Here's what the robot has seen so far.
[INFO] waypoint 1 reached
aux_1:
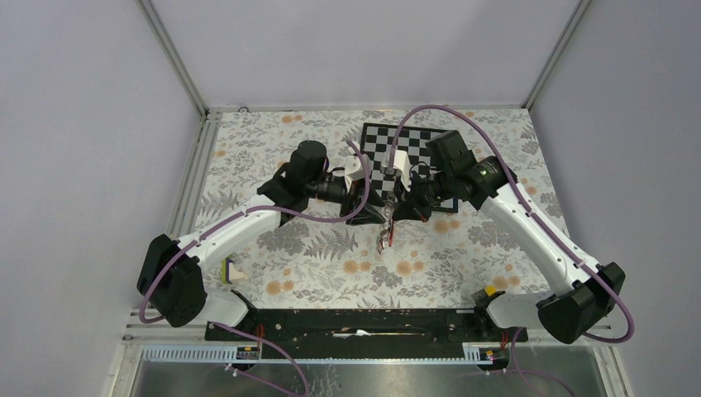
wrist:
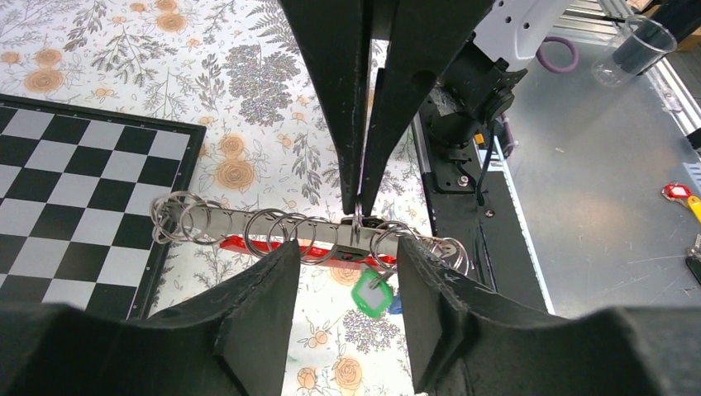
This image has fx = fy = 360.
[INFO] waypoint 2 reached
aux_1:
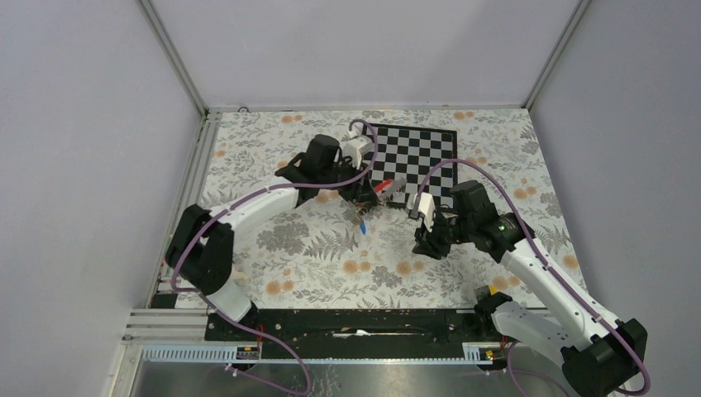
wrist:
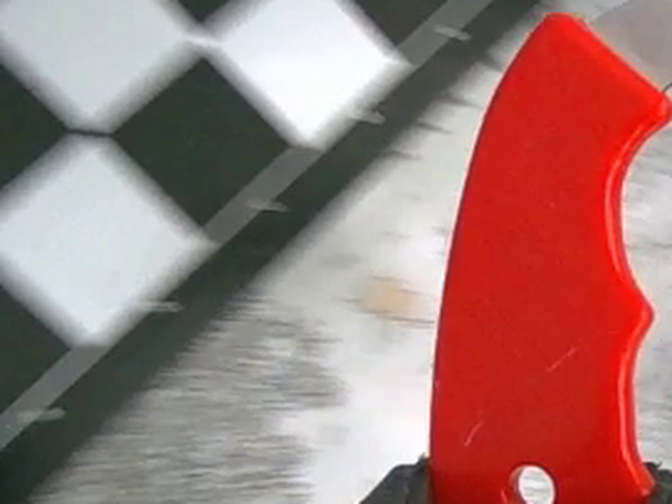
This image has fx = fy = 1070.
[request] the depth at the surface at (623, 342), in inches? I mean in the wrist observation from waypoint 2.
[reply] 4.8
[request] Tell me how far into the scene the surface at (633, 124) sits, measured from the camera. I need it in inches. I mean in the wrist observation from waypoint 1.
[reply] 23.8
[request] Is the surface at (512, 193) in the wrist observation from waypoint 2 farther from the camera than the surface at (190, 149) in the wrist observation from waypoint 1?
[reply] nope
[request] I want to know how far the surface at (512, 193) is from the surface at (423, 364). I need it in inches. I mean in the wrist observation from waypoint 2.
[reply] 6.7
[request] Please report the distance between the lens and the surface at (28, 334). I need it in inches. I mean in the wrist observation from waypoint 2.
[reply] 10.1
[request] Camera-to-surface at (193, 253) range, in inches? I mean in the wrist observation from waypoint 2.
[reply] 10.6
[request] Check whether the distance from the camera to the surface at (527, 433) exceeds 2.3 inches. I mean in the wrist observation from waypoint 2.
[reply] yep
